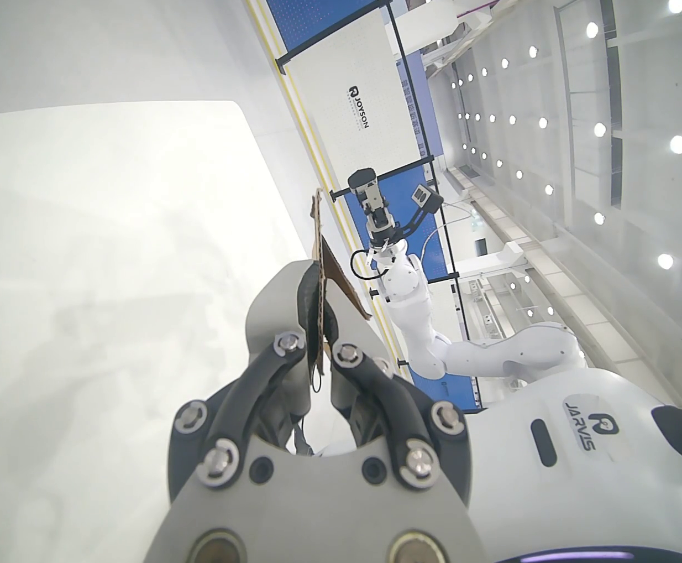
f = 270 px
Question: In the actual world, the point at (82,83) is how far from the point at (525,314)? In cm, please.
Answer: 638.2 cm

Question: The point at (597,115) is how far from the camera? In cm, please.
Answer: 347.7 cm

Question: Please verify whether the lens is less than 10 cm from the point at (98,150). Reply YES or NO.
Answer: NO

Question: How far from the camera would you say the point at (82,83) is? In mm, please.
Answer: 799 mm

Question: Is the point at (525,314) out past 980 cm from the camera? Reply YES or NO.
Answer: NO

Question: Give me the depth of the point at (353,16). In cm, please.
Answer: 225.6 cm

